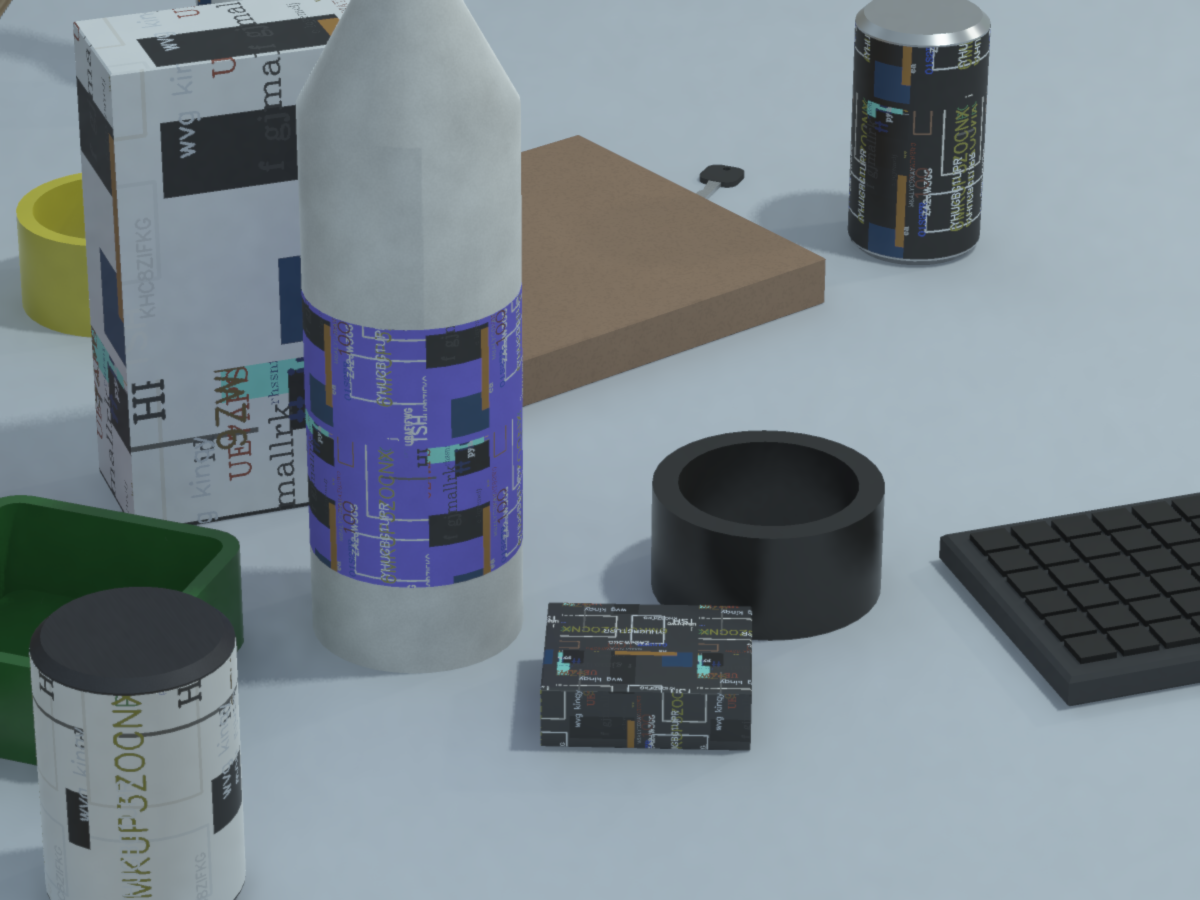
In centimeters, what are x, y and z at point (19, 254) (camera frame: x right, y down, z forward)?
(-27.9, -9.4, 194.7)

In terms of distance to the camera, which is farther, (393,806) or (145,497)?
(145,497)

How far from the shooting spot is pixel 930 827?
1.551 meters

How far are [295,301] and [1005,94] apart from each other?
60.3 centimetres

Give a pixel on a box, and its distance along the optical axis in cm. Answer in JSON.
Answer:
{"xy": [647, 676], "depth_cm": 159.8}

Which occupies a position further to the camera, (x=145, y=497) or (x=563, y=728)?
(x=145, y=497)

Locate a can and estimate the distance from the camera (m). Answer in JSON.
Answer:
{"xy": [918, 129], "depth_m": 1.971}

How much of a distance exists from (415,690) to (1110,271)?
522 millimetres

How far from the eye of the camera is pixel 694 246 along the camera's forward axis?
196.8 cm

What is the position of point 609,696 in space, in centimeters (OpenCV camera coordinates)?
(0.4, 9.7, 159.0)

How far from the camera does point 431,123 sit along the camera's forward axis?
1.548 m

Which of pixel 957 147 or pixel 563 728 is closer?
pixel 563 728

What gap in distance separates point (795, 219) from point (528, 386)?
0.250 metres

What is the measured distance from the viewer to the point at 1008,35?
7.495 feet

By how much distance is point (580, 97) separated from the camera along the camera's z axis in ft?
7.219

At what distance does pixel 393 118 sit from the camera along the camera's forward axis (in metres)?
1.546

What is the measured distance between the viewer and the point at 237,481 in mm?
1762

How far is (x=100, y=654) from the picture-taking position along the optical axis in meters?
1.447

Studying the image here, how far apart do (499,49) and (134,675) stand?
88.9 cm
